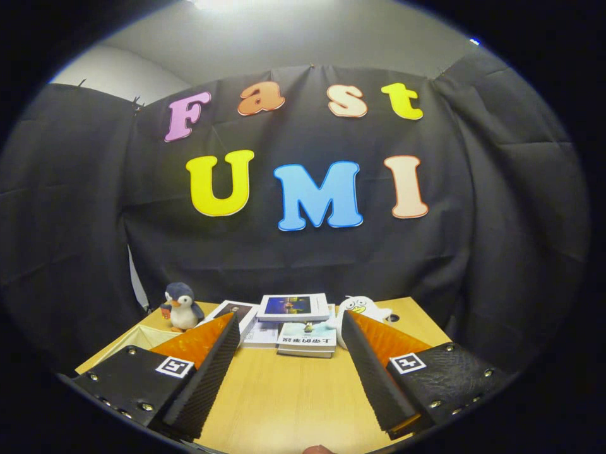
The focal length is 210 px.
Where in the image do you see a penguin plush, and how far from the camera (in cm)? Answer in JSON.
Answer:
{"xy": [182, 307], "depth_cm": 57.3}

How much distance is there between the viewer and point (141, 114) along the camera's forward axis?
2.704 feet

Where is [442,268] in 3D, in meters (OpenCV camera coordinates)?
(0.639, 0.206, 0.774)

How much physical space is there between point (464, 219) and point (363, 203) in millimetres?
506

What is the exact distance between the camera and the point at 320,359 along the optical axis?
0.48 m

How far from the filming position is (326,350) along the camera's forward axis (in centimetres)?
48.1

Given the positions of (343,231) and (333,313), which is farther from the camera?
(343,231)

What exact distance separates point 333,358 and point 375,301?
1.479 ft

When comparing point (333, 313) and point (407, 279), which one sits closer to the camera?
point (333, 313)

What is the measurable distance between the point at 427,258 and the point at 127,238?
1.60m

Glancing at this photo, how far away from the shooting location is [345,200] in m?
0.85

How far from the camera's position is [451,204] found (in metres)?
0.76

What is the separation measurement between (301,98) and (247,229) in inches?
30.12

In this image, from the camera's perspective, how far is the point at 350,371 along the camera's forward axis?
0.42 meters

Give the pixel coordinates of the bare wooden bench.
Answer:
(283, 404)

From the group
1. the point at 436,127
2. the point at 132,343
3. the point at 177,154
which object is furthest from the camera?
the point at 177,154

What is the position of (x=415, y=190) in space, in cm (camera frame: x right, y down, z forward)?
(49.1, -18.8, 80.1)

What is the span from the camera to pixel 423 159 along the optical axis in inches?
30.67

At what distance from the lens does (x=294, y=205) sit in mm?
870
